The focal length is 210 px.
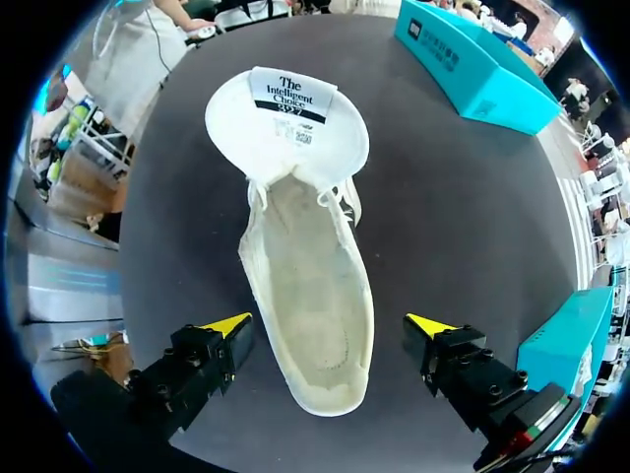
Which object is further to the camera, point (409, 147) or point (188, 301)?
point (409, 147)

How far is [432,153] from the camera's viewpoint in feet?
0.83

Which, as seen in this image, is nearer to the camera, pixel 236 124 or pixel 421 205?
pixel 236 124

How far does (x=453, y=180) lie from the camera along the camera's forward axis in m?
0.24

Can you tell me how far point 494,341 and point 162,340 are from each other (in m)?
0.48

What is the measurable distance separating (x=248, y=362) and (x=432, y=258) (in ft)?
0.82

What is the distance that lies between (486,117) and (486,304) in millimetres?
338

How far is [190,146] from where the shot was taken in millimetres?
255

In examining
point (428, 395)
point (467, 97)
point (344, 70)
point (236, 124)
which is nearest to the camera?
point (236, 124)

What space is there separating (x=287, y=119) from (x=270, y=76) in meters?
0.03

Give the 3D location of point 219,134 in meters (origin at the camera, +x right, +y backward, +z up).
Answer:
(-0.052, -0.078, 0.051)

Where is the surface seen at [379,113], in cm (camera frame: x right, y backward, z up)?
(7.6, -26.3, 19.4)

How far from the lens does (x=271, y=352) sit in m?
0.20

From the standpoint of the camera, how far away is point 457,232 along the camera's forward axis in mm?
231

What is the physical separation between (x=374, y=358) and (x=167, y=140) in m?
0.47

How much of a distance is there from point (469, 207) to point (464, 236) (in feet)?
0.15

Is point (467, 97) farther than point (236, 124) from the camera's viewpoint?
Yes

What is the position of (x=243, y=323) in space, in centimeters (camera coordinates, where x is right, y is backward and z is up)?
(-4.3, -9.2, -4.0)

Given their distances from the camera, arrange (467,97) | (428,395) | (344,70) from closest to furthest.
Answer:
(428,395) → (467,97) → (344,70)

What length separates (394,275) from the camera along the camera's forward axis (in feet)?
0.73

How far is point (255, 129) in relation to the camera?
9.2 cm

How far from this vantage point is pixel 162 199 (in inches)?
9.36

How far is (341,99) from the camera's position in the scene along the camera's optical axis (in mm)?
69
